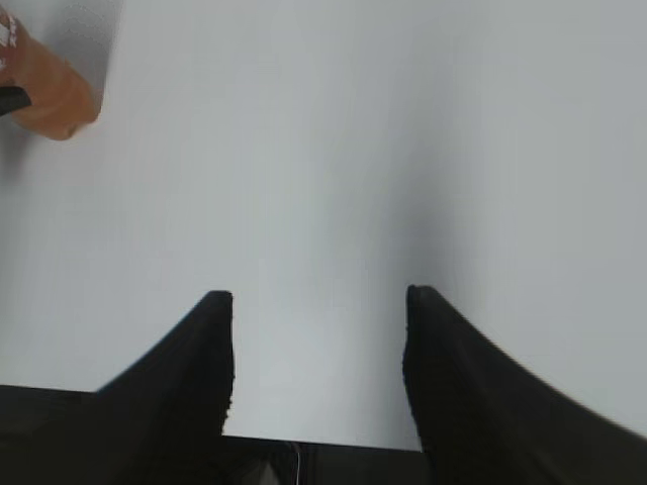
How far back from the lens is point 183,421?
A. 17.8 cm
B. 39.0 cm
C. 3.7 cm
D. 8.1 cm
D. 8.1 cm

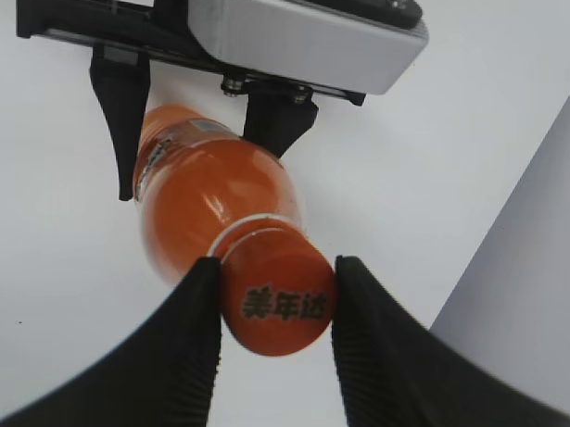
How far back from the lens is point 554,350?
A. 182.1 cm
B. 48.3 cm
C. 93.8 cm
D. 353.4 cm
B. 48.3 cm

